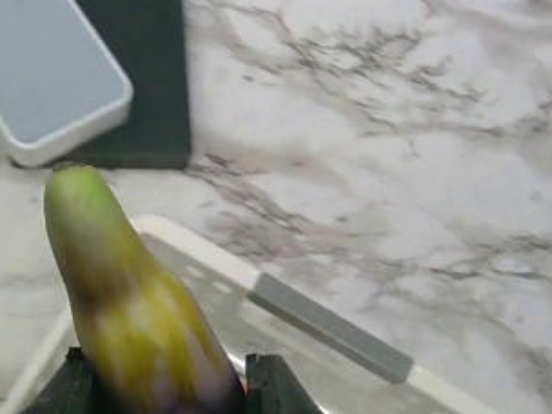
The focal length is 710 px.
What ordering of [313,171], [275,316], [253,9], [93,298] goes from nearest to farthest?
1. [93,298]
2. [275,316]
3. [313,171]
4. [253,9]

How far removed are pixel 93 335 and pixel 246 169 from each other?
317 mm

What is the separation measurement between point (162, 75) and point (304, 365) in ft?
0.59

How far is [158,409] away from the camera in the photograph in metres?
0.11

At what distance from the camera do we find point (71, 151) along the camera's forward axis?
378mm

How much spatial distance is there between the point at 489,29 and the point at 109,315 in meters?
0.46

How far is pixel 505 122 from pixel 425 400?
0.756 feet

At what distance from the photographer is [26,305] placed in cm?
36.4

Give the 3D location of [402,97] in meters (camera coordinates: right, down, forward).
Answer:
(0.080, -0.070, 0.475)

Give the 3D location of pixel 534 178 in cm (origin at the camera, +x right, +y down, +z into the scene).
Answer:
(16.7, -1.7, 47.8)

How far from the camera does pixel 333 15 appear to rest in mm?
484

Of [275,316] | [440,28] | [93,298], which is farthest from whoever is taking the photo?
[440,28]

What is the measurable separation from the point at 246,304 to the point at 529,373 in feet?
0.66

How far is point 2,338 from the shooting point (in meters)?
0.35

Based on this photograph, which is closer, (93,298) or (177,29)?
(93,298)

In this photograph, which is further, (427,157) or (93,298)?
(427,157)

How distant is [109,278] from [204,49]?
355mm

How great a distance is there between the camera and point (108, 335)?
112mm

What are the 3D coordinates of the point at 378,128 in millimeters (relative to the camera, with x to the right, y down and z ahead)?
(64, -49, 461)

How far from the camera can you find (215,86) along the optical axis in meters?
0.44

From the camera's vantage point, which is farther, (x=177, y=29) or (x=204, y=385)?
(x=177, y=29)

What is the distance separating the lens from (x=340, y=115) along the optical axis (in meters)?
0.46

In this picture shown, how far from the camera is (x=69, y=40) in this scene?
374 mm
